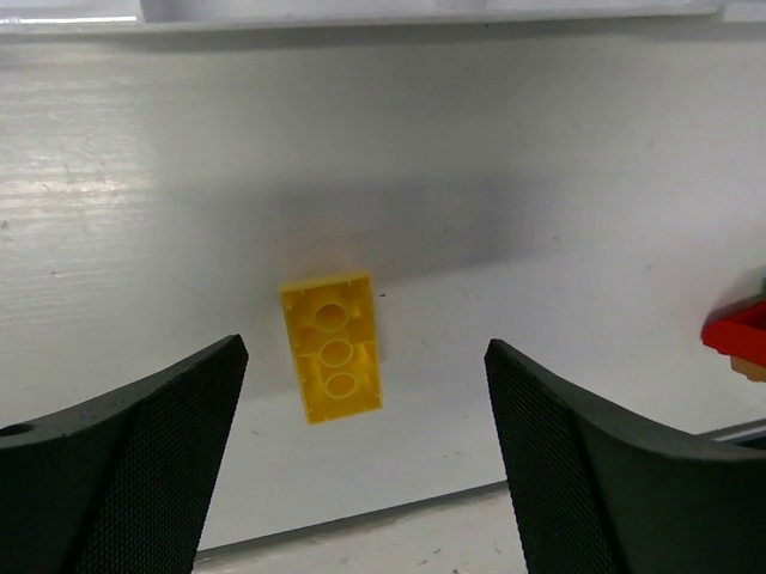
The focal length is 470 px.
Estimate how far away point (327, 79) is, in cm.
14.8
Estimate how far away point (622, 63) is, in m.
0.169
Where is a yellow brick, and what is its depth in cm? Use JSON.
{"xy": [328, 310], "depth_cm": 17.2}
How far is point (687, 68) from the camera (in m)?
0.177
